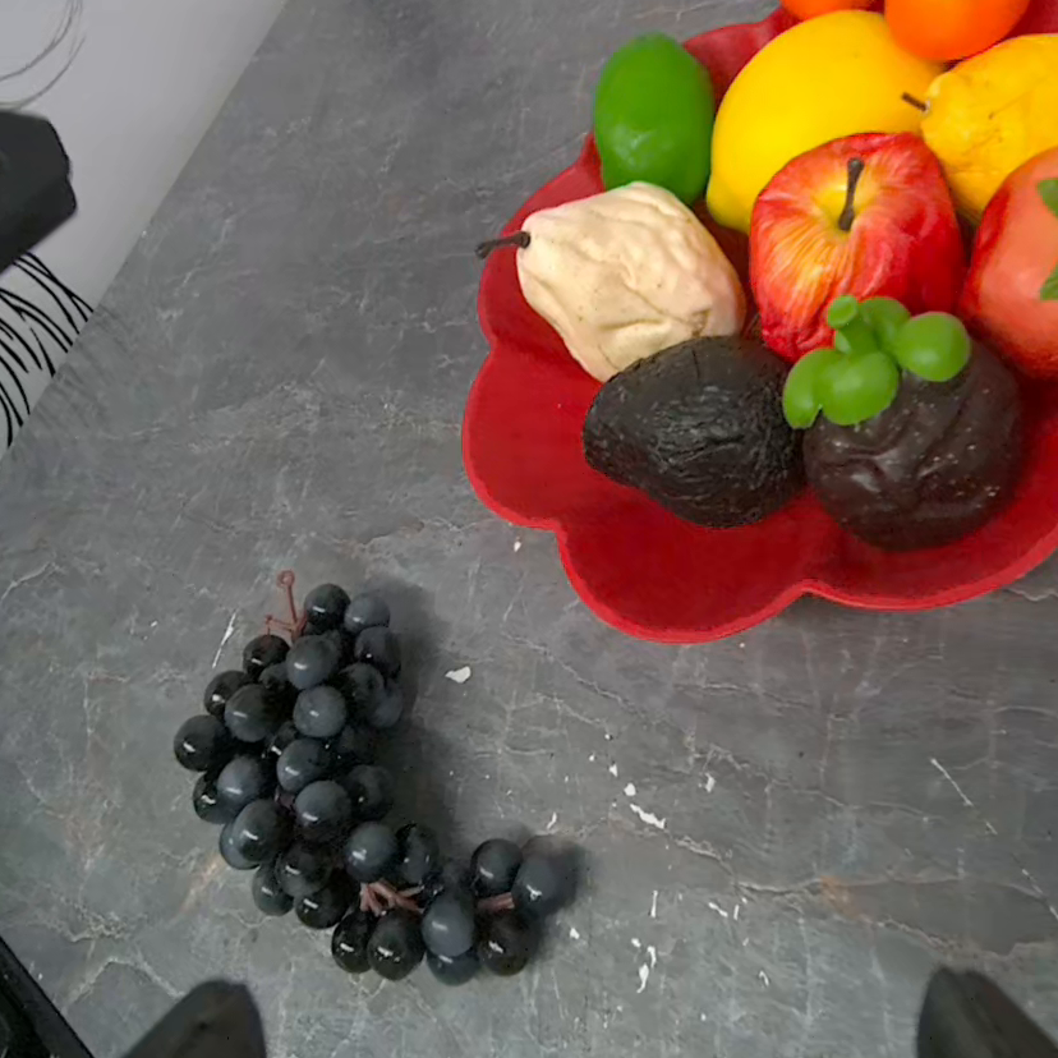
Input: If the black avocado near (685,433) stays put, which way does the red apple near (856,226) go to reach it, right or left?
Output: Left.
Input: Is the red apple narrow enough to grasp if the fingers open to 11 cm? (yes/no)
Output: Yes.
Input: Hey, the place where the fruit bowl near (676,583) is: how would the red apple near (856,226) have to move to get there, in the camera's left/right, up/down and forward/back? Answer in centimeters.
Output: Left 5.1 cm, then down 9.9 cm, then forward 2.0 cm.
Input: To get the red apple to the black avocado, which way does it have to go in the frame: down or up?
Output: Down.
